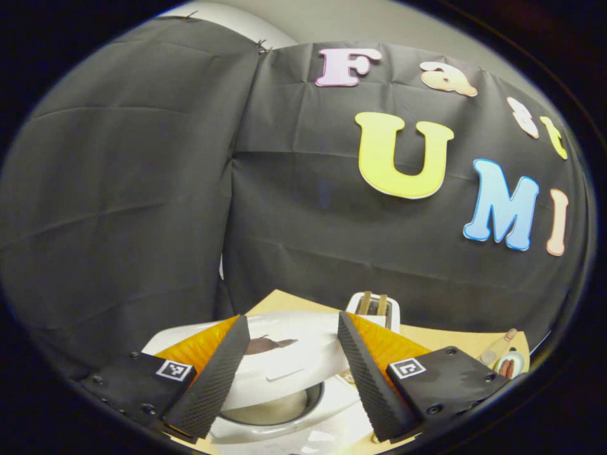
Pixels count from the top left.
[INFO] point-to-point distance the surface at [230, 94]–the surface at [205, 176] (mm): 437
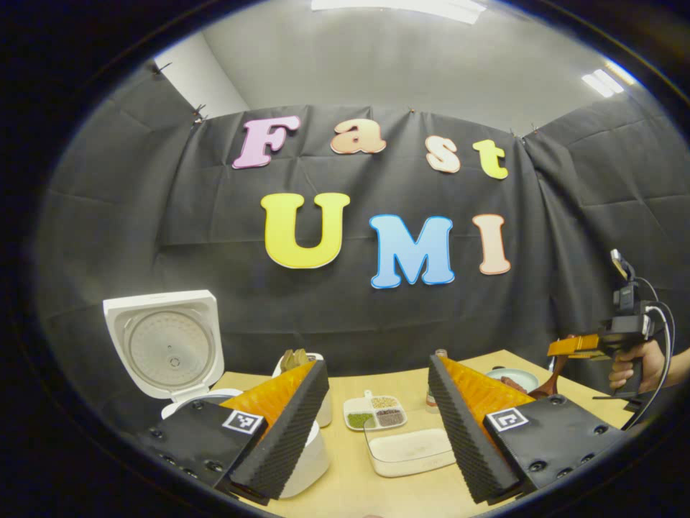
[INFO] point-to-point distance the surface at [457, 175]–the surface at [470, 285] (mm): 570
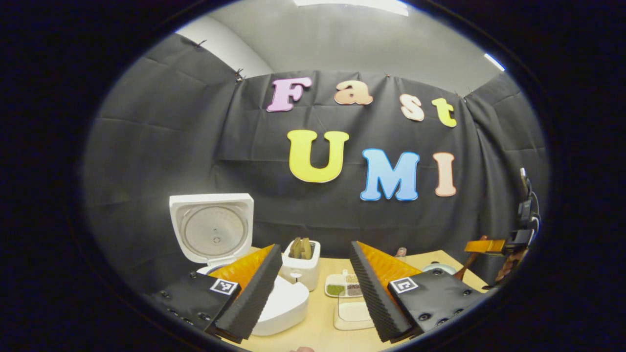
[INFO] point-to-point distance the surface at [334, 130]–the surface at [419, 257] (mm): 991
